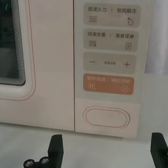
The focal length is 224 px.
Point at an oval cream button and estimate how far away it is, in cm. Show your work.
Pixel: (107, 117)
Edge pixels: (83, 114), (130, 119)
Apparent span = √((130 − 83)² + (119 − 114)²) = 47 px
Actual span ≈ 5.8 cm
Depth = focal length × actual span / apparent span = 224 × 5.8 / 47 = 27.6 cm
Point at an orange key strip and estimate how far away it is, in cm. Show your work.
Pixel: (109, 84)
Edge pixels: (83, 81), (133, 86)
Apparent span = √((133 − 83)² + (86 − 81)²) = 50 px
Actual span ≈ 5.8 cm
Depth = focal length × actual span / apparent span = 224 × 5.8 / 50 = 26.0 cm
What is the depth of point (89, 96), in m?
0.27
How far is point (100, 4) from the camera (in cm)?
22.7
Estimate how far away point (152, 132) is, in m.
0.32
